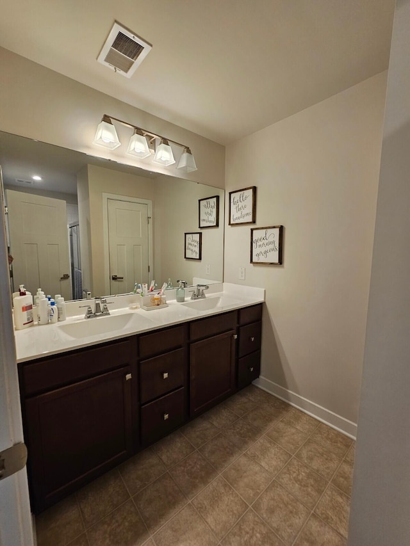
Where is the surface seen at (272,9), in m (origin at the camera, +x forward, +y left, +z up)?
(1.09, -0.32, 1.24)

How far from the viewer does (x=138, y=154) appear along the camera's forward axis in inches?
72.0

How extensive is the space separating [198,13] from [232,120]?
91cm

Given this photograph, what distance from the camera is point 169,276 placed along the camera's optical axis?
2.18m

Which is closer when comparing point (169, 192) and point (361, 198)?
point (361, 198)

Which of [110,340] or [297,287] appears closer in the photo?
[110,340]

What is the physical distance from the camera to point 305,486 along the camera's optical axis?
133 centimetres

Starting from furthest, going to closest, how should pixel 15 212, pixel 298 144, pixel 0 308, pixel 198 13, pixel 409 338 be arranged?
1. pixel 298 144
2. pixel 15 212
3. pixel 198 13
4. pixel 409 338
5. pixel 0 308

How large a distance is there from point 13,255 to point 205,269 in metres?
1.56

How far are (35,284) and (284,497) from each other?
76.2 inches

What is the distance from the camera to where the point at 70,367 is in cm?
114

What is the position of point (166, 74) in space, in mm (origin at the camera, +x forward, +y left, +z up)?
(1466, 246, 1260)

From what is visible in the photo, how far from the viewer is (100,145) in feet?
5.41

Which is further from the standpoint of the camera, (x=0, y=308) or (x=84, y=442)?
(x=84, y=442)

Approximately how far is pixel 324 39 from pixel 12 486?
2.12 meters

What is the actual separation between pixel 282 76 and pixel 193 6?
68 cm

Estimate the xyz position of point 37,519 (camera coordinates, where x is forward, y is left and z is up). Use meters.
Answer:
(1.15, 0.83, -1.22)

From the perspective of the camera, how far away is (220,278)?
2545mm

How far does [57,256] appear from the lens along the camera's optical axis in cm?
157

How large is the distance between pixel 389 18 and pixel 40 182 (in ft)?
6.81

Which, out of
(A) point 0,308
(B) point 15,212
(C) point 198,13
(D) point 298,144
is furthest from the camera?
(D) point 298,144

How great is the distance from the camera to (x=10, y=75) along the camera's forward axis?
1.29 meters

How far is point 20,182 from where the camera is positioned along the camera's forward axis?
1.42 m
